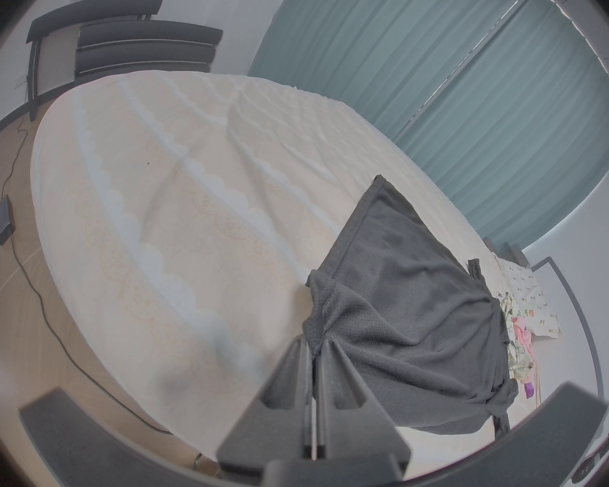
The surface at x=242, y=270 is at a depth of 0.119 m.
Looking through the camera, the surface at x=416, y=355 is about 0.136 m away.
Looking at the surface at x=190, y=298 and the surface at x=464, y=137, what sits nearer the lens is the surface at x=190, y=298.
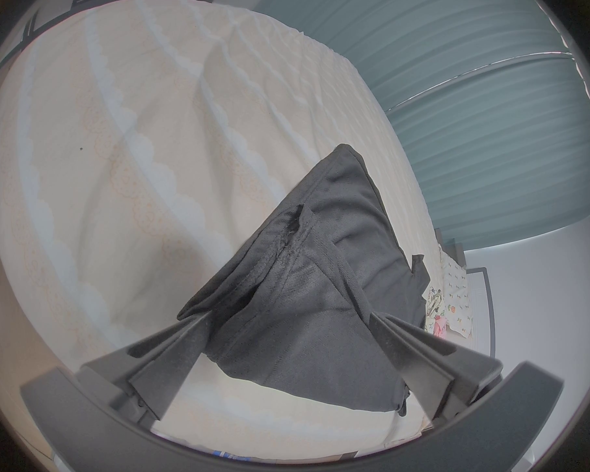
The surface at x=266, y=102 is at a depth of 0.163 m.
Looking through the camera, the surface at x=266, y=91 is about 0.170 m away.
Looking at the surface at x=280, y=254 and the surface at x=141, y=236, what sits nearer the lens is the surface at x=141, y=236.
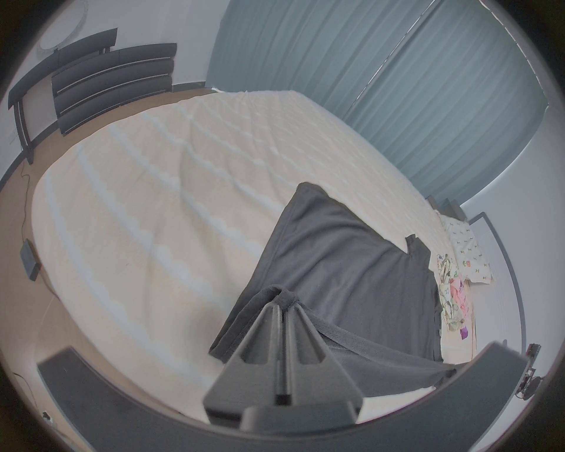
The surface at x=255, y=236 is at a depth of 0.200 m.
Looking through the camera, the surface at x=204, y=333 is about 0.119 m away.
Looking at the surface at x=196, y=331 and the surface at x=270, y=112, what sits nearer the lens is the surface at x=196, y=331.
